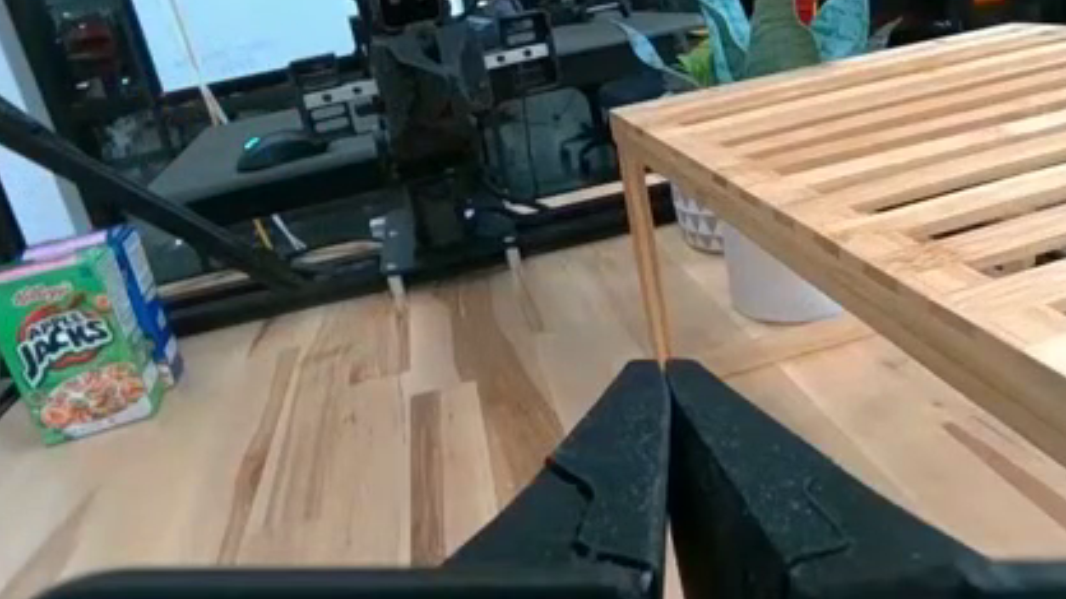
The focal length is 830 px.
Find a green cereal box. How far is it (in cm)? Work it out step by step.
Pixel: (75, 347)
Edge pixels: (39, 262), (107, 427)
Apparent size = √((107 − 39)² + (427 − 262)²) = 178 px
Actual size ≈ 12.5 cm
Distance = focal length × actual size / apparent size = 830 × 12.5 / 178 = 58.3 cm
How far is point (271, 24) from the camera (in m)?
3.429
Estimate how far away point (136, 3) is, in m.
3.361
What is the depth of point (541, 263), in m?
0.752
